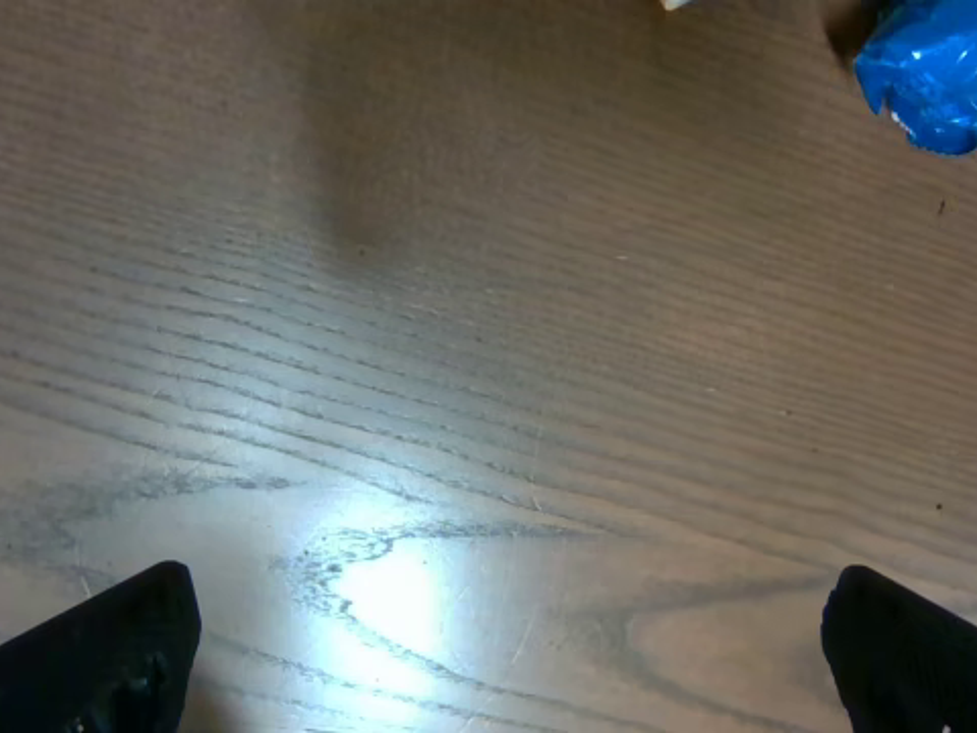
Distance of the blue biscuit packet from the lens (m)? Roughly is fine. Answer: 0.18 meters
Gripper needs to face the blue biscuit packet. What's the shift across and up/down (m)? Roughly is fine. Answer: right: 0.12 meters, then up: 0.07 meters
